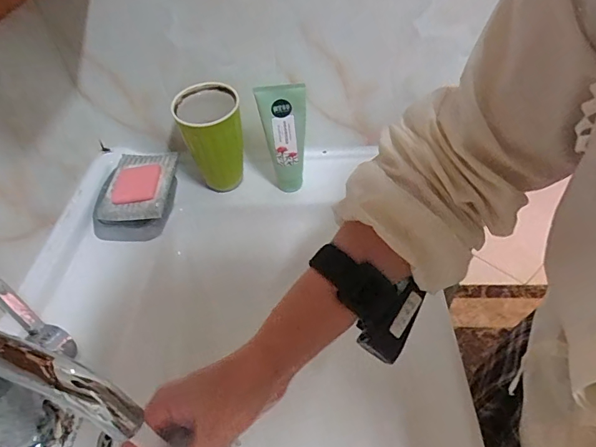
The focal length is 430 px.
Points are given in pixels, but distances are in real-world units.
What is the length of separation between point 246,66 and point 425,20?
0.722 feet

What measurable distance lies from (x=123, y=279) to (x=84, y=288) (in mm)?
47

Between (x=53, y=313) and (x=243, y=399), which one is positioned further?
(x=53, y=313)

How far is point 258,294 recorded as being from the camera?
0.567 meters

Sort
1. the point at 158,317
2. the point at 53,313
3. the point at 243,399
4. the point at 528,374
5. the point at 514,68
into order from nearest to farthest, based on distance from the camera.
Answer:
the point at 514,68, the point at 243,399, the point at 528,374, the point at 53,313, the point at 158,317

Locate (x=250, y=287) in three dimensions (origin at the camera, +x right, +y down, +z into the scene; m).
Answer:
(-0.064, 0.085, 0.569)

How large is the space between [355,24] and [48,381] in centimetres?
47.0

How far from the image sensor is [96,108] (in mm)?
577

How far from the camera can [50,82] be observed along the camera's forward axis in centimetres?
52.0

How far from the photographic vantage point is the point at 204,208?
0.593m

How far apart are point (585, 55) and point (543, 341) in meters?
0.210

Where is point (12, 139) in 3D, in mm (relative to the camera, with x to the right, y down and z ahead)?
(-311, -91, 452)

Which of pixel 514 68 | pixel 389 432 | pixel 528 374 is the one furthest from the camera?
pixel 389 432

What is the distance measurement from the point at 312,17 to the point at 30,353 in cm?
45.3

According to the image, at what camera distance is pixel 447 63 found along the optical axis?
1.729 ft

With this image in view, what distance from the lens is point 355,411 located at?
431mm

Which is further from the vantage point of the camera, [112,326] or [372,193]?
[112,326]

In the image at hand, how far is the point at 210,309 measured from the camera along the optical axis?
555 millimetres

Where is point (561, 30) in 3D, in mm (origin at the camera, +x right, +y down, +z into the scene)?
(133, -98, 224)

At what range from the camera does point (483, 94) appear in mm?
272

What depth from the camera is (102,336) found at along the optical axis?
49.6 centimetres

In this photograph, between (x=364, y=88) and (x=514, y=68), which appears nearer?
(x=514, y=68)

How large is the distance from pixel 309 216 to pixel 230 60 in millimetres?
228
